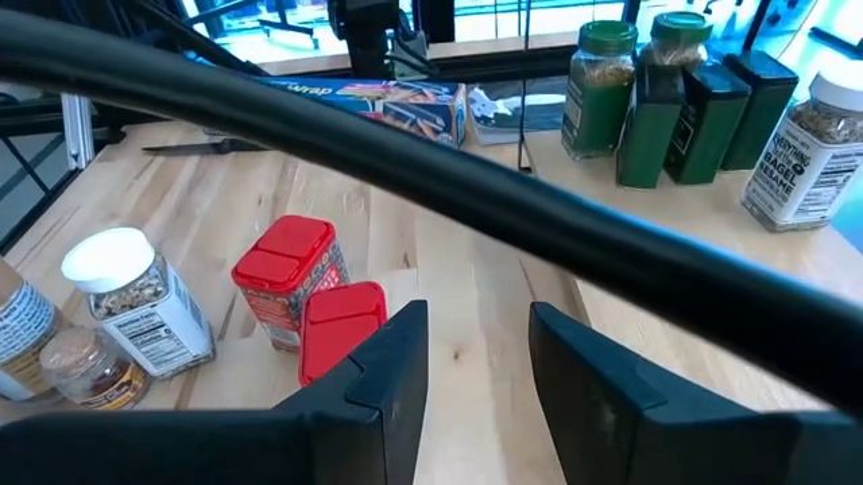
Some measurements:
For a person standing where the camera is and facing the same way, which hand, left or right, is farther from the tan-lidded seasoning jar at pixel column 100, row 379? right
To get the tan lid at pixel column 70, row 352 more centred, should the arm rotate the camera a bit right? no
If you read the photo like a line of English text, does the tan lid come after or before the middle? before
